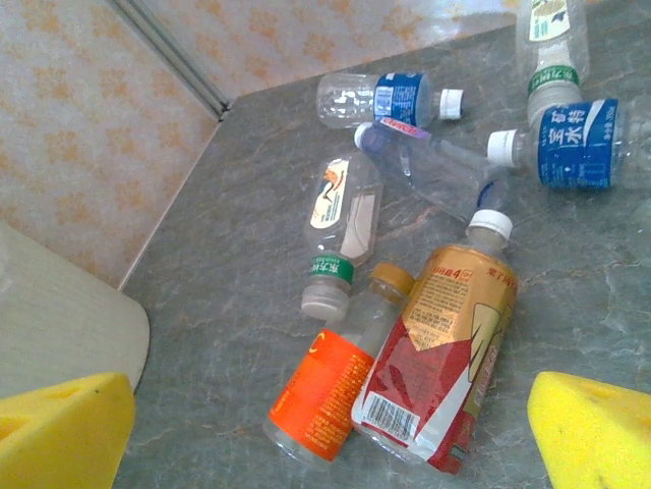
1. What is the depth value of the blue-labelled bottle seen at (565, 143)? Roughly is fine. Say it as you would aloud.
two hundred eighty-two millimetres
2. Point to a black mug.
not found
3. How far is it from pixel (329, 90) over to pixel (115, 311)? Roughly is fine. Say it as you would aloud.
three hundred fifty-nine millimetres
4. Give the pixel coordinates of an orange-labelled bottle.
(330, 392)
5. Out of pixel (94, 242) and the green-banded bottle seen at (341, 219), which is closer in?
the green-banded bottle seen at (341, 219)
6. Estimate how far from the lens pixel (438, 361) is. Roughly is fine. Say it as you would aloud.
two hundred forty-two millimetres
